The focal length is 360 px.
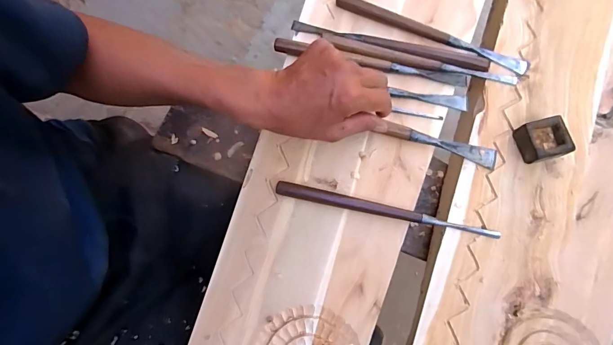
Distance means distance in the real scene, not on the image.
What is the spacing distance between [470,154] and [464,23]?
0.644ft

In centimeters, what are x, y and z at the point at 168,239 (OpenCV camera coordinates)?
(-17.8, 8.7, 46.0)

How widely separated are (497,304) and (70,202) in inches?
17.84

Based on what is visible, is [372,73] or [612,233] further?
[612,233]

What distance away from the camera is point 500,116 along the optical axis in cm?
44.8

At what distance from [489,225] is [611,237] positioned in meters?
0.14

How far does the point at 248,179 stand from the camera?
437 mm

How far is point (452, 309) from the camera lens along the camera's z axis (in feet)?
1.30

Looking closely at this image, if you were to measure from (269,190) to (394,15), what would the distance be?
0.951 feet

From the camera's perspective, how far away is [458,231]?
1.362ft

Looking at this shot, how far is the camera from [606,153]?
432 mm

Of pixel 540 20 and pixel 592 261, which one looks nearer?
pixel 592 261

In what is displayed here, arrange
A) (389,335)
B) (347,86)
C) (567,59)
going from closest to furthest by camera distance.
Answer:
1. (347,86)
2. (567,59)
3. (389,335)

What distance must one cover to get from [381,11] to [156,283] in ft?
1.52

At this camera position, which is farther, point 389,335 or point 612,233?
point 389,335

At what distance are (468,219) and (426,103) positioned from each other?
15.4 centimetres

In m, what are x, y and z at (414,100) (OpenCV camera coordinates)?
(0.140, -0.093, 0.459)

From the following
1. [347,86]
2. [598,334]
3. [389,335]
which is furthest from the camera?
[389,335]

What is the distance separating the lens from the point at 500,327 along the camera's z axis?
39.0cm

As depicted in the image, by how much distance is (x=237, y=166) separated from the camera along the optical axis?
0.51 metres

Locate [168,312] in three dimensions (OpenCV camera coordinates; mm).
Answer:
(-179, 182, 460)

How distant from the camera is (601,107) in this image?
447 millimetres

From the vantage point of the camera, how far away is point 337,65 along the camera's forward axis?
1.108 feet
